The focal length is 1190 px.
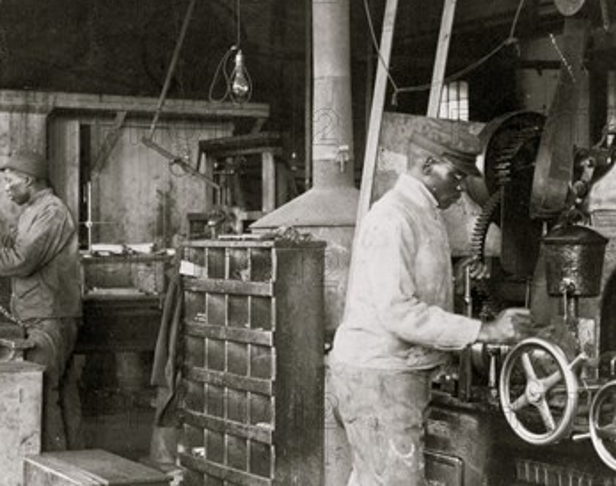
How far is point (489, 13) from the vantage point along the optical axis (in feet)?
37.9

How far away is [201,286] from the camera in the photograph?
18.4ft

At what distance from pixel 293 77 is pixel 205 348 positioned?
6.28 meters

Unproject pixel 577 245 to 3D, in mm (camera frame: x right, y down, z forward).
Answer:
(948, 9, 4212)

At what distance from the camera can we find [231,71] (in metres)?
10.4

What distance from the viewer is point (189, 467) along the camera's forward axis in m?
5.69

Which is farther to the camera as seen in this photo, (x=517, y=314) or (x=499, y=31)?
(x=499, y=31)

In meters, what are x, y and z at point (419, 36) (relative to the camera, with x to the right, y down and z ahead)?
(1.12, -2.07, 11.91)

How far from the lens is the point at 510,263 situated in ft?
18.5

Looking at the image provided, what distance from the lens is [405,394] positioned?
11.8 ft

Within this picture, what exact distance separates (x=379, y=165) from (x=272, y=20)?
5.20m

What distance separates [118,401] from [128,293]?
73 centimetres

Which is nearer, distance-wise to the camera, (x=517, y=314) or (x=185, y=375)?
(x=517, y=314)

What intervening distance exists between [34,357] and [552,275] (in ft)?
9.51

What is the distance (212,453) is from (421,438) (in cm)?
209

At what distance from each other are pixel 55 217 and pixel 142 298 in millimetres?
1792

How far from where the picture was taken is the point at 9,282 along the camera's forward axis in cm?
758

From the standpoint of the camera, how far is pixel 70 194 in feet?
30.3

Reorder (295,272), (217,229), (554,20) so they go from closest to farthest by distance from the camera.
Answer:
(295,272) < (217,229) < (554,20)

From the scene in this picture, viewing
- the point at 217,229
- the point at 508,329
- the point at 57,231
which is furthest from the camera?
the point at 217,229

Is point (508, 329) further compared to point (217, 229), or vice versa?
point (217, 229)

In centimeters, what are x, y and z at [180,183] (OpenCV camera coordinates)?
(-104, -48, 966)

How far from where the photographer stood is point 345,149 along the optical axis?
251 inches
